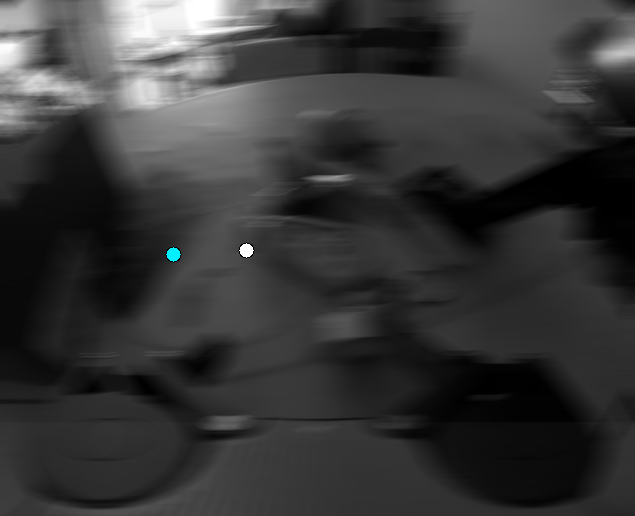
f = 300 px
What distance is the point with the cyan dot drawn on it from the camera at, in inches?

8.3 in

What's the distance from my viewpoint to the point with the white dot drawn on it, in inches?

8.4 in

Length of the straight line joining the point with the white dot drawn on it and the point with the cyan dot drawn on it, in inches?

2.3 in

